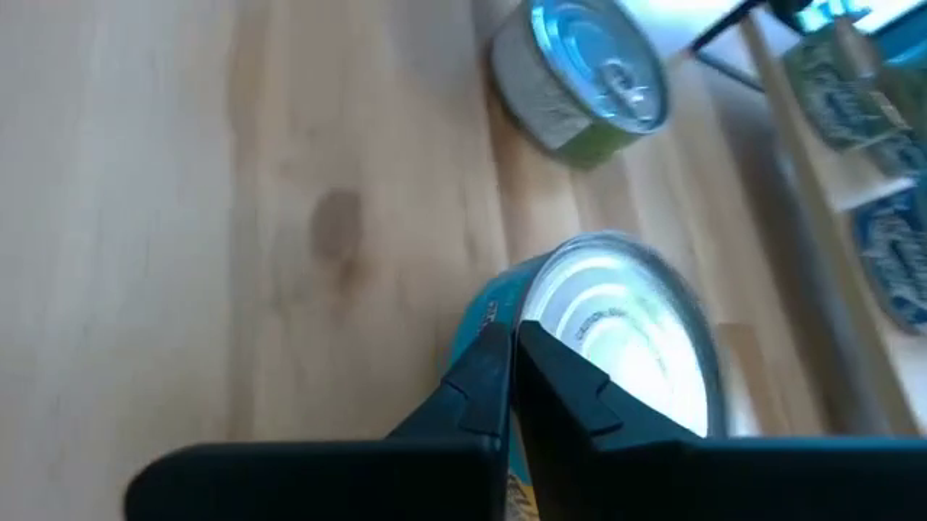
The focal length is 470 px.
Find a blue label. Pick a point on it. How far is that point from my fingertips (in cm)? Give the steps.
Where the fingertips would meet: at (519, 342), depth ≈ 10.9 cm
Blue label: at (890, 217), depth ≈ 25.4 cm
Forward = object depth − fingertip depth = 25.4 − 10.9 = 14.5 cm
Right of the fingertips ≈ 21.5 cm
Down from the fingertips ≈ -4.2 cm
Straight-line distance = √(forward² + right² + down²) = √(14.5² + 21.5² + (-4.2)²) = 26.3 cm
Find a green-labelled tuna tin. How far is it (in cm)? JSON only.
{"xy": [577, 67], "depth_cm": 19.6}
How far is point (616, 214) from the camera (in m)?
0.228
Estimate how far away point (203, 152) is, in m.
0.133
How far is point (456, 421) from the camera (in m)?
0.062
